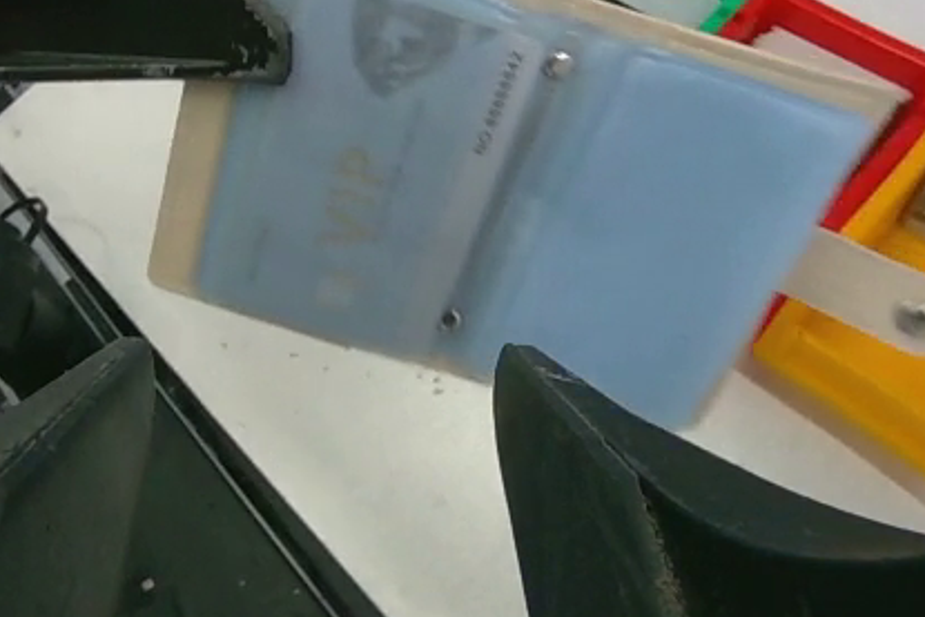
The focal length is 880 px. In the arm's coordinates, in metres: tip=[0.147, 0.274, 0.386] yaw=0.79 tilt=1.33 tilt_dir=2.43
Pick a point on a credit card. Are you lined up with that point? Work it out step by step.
Credit card: at (388, 145)
Where the gripper would land, going straight down: (533, 580)
Gap right in the picture ~ 0.006 m, after correcting for the viewing angle (in raw pixels, the point is left of the landing spot)
Gap up in the picture ~ 0.061 m
Picture right, in the arm's axes = (cos(yaw), sin(yaw)) = (cos(0.79), sin(0.79)) = (0.704, 0.710)
Picture up, in the arm's axes = (-sin(yaw), cos(yaw)) = (-0.710, 0.704)
Move = gap right * picture right + gap up * picture up = 0.006 * (0.704, 0.710) + 0.061 * (-0.710, 0.704) = (-0.039, 0.047) m
Goal = tip + move = (0.147, 0.274) + (-0.039, 0.047) = (0.108, 0.321) m
Distance to move = sqrt((-0.039)**2 + 0.047**2) = 0.061 m
Lined up (within 0.02 m)? 0.061 >= 0.02, so no
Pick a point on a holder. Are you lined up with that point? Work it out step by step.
Holder: at (522, 188)
Where the gripper would land, going straight down: (533, 580)
Gap right in the picture ~ 0.034 m
Gap up in the picture ~ 0.054 m
Picture right, in the arm's axes = (cos(yaw), sin(yaw)) = (cos(0.79), sin(0.79)) = (0.704, 0.710)
Picture up, in the arm's axes = (-sin(yaw), cos(yaw)) = (-0.710, 0.704)
Move = gap right * picture right + gap up * picture up = 0.034 * (0.704, 0.710) + 0.054 * (-0.710, 0.704) = (-0.014, 0.062) m
Goal = tip + move = (0.147, 0.274) + (-0.014, 0.062) = (0.133, 0.336) m
Distance to move = sqrt((-0.014)**2 + 0.062**2) = 0.064 m
Lined up (within 0.02 m)? 0.064 >= 0.02, so no
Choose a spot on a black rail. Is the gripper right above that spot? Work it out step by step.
Black rail: at (357, 611)
Where the gripper would land, going straight down: (533, 580)
Gap right in the picture ~ -0.100 m
Gap up in the picture ~ -0.014 m
Picture right, in the arm's axes = (cos(yaw), sin(yaw)) = (cos(0.79), sin(0.79)) = (0.704, 0.710)
Picture up, in the arm's axes = (-sin(yaw), cos(yaw)) = (-0.710, 0.704)
Move = gap right * picture right + gap up * picture up = -0.100 * (0.704, 0.710) + (-0.014) * (-0.710, 0.704) = (-0.060, -0.081) m
Goal = tip + move = (0.147, 0.274) + (-0.060, -0.081) = (0.087, 0.193) m
Distance to move = sqrt((-0.060)**2 + (-0.081)**2) = 0.101 m
Lined up (within 0.02 m)? 0.101 >= 0.02, so no
